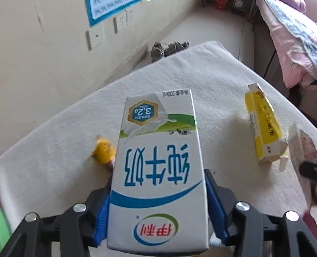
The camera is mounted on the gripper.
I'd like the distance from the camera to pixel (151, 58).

It's roughly 108.0 cm from the lens.

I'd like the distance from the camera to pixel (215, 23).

It's roughly 152.8 cm from the lens.

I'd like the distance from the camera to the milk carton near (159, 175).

It's roughly 9.0 cm from the lens.

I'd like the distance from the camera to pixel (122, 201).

It's roughly 8.4 cm from the lens.

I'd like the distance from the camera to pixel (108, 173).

It's roughly 20.8 cm from the lens.

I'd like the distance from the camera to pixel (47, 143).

It's roughly 22.4 cm from the lens.

